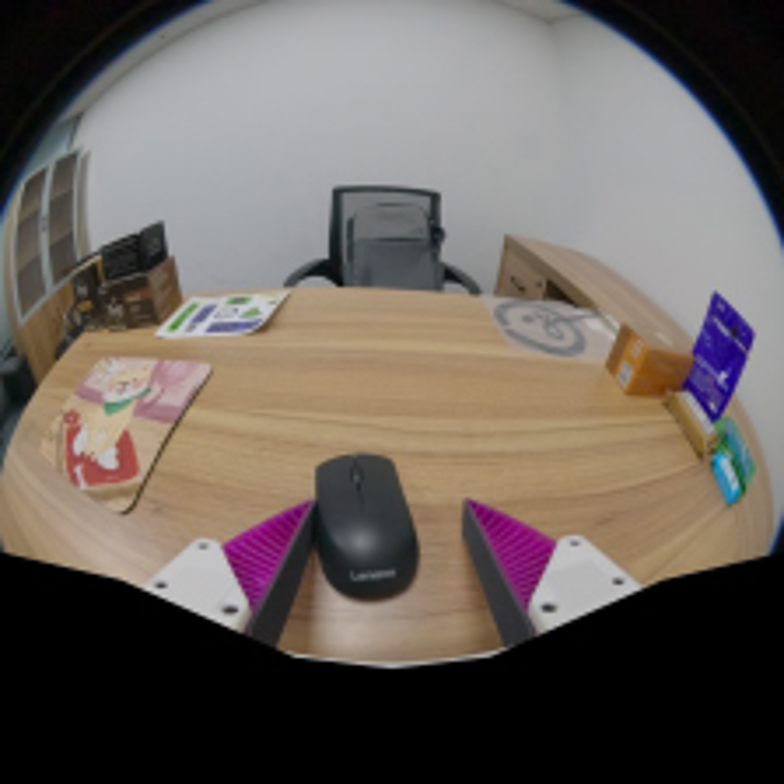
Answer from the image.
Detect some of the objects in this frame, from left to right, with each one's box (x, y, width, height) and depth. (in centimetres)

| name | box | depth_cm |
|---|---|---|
| white printed paper | [158, 290, 132, 50] | 41.2 |
| black office chair | [284, 186, 196, 108] | 94.3 |
| black computer mouse | [315, 455, 105, 143] | 14.9 |
| wooden drawer cabinet | [494, 238, 94, 70] | 99.8 |

